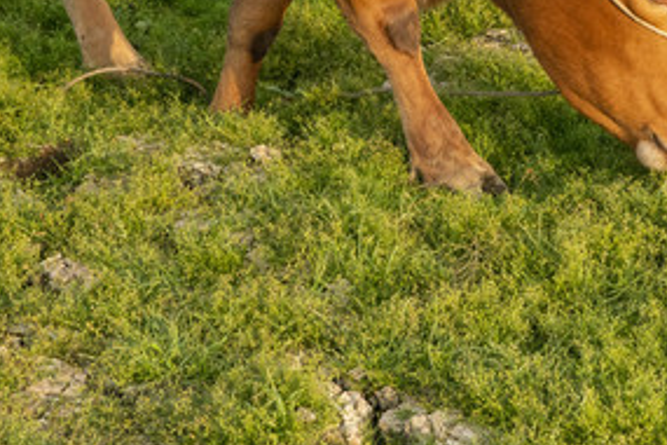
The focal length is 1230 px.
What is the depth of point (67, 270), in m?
4.027
